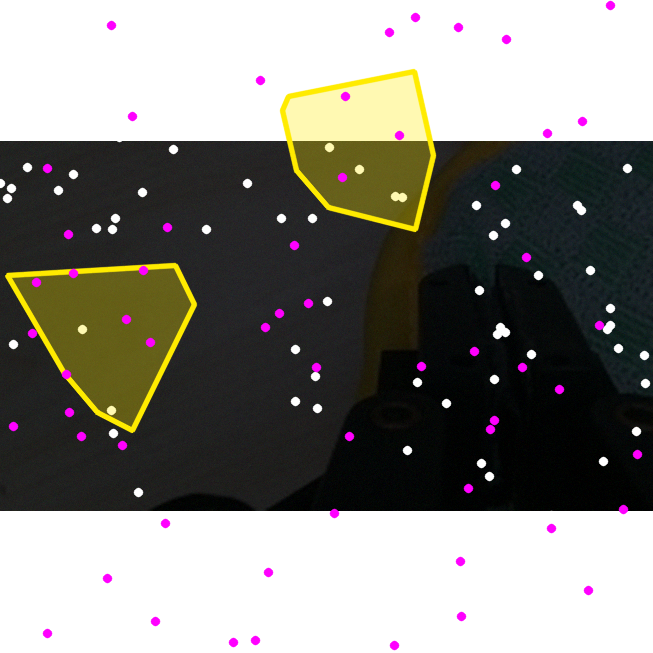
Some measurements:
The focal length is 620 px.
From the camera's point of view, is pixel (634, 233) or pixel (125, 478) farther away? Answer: Looks like pixel (125, 478).
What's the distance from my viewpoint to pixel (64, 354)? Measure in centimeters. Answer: That's 17.1 cm.
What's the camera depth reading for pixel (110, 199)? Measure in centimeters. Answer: 17.8 cm.
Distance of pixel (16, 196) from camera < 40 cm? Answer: Yes
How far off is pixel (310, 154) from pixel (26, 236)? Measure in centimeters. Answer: Straight line: 8.1 cm.
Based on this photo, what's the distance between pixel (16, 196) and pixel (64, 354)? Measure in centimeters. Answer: About 5.0 cm.
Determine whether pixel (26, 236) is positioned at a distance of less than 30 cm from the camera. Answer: Yes
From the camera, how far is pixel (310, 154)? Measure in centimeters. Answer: 16.5 cm, roughly.
